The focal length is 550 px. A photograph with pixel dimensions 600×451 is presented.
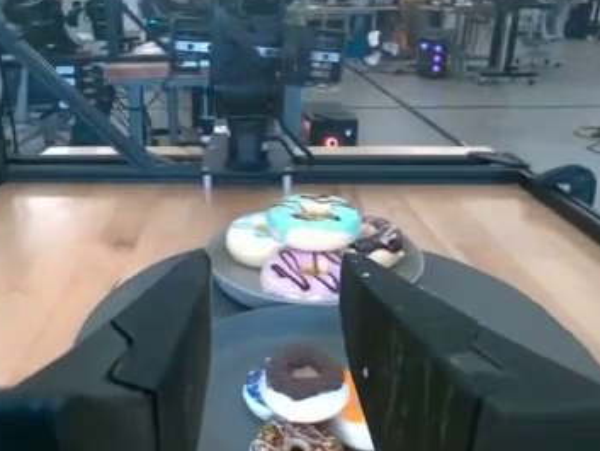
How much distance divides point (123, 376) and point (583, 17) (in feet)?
17.061

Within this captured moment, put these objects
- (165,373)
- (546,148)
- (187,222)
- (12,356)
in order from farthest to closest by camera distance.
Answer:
(546,148), (187,222), (12,356), (165,373)

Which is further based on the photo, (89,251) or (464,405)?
(89,251)

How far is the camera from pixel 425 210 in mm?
689

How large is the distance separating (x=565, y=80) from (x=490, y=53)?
0.589 meters

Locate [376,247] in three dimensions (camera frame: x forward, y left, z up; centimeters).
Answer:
(50.8, -6.5, -1.9)

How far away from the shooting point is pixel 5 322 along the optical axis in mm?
415

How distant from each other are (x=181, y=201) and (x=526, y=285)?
39.0 cm

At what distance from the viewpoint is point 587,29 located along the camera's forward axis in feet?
14.899

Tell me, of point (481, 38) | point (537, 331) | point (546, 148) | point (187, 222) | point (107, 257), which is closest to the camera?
point (537, 331)

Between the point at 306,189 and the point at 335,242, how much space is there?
26.4cm

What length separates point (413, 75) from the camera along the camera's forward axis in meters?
4.515

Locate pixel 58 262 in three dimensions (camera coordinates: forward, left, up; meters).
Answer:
(0.512, 0.236, -0.037)

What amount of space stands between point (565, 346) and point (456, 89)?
410.8 cm

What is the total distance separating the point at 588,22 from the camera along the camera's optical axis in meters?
4.517

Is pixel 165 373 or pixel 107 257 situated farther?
pixel 107 257

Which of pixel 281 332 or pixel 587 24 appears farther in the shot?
pixel 587 24

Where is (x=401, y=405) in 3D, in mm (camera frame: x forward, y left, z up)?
(82, -14, -26)

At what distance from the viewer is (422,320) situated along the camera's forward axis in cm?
8.1

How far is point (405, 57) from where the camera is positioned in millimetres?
4480

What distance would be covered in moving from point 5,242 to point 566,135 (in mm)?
3861

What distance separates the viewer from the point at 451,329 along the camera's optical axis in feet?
0.258

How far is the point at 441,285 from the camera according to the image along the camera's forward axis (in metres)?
0.512
